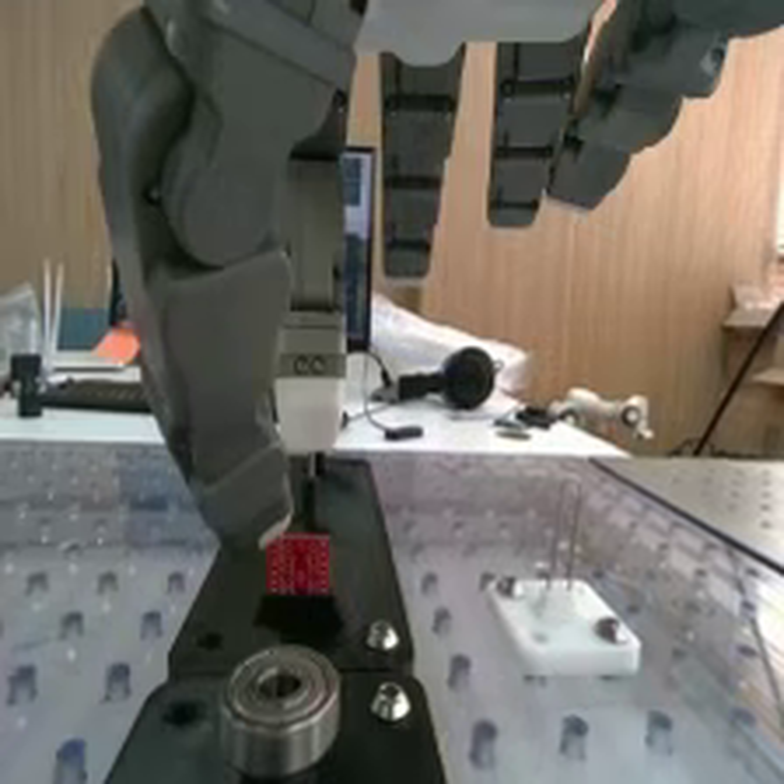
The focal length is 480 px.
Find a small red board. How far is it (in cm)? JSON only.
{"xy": [299, 565], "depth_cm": 14.6}
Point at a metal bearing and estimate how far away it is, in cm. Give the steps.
Pixel: (281, 705)
Opposite edges: (222, 712), (337, 712)
Span in the image = 337 - 222 = 115 px
Physical span ≈ 2.2 cm
Depth = focal length · physical span / span in the image = 480 · 2.2 / 115 = 9.2 cm
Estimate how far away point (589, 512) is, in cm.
27.4
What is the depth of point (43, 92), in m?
2.416
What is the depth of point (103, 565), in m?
0.189
